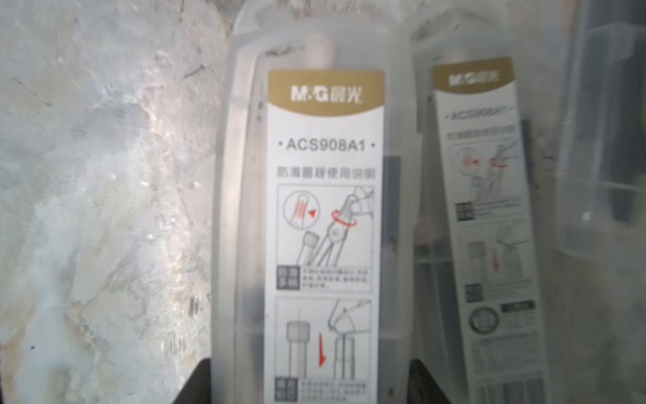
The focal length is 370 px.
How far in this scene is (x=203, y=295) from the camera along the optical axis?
4.94 inches

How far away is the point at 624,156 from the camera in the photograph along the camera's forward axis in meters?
0.123

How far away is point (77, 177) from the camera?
0.120 m

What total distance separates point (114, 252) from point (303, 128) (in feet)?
0.287

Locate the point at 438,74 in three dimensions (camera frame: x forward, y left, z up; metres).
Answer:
(0.111, -0.034, 0.036)

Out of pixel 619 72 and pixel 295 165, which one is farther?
pixel 619 72

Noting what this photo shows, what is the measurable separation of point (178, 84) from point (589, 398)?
0.563 feet

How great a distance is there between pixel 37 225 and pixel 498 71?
0.156 meters

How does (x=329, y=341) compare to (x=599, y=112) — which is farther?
(x=599, y=112)

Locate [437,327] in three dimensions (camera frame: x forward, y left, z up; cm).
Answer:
(12.1, -3.6, -3.6)

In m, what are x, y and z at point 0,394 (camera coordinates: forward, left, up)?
(0.124, 0.109, -0.060)

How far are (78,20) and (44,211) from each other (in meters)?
0.061

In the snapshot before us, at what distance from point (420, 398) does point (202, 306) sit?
0.078m

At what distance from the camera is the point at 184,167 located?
0.122 metres

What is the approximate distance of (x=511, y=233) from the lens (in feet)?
0.379

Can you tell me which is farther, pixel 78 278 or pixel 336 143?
pixel 78 278

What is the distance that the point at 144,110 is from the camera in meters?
0.120

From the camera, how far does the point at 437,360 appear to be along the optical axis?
0.122m

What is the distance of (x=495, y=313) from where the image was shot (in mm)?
117

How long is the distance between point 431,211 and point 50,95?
0.430 feet

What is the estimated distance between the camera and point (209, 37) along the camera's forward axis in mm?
120
